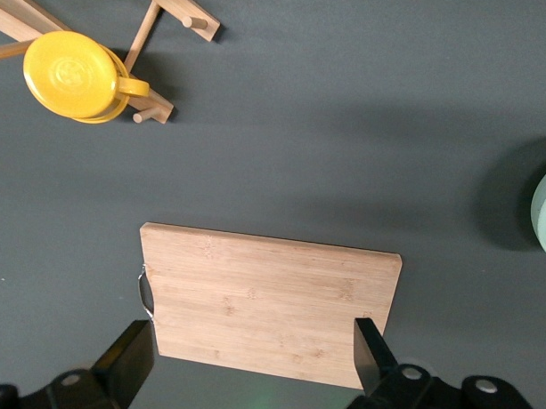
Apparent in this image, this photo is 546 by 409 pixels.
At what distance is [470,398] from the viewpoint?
0.09 metres

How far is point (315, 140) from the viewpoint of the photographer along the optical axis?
37.5 centimetres

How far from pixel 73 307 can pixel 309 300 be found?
15.11 inches

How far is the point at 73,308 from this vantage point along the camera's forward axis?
21.75 inches

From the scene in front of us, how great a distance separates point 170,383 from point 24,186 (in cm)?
39.5

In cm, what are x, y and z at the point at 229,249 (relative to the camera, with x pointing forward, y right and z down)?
(43.7, -5.5, 5.7)

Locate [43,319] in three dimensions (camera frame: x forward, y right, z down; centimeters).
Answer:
(57.6, -38.7, 19.5)

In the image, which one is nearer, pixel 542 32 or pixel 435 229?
pixel 542 32

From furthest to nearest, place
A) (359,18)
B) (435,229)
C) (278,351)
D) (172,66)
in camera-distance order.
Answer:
1. (278,351)
2. (435,229)
3. (172,66)
4. (359,18)

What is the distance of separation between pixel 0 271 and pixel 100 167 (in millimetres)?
285

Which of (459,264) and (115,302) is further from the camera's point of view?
(115,302)

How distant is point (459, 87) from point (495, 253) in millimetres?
201

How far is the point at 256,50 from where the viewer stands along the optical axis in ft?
1.14

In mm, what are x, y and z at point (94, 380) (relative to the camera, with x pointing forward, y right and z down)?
(109, -57, 56)

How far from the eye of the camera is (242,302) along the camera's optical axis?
0.47 metres

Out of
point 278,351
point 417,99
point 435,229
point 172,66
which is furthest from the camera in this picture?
point 278,351

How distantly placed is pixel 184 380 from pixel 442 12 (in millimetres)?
627

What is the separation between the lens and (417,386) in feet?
0.32

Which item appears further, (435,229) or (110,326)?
(110,326)

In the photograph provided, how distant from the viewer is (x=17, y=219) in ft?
1.61

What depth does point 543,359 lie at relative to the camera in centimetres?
45.1

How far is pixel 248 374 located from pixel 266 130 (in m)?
0.40

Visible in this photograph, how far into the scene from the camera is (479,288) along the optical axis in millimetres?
421
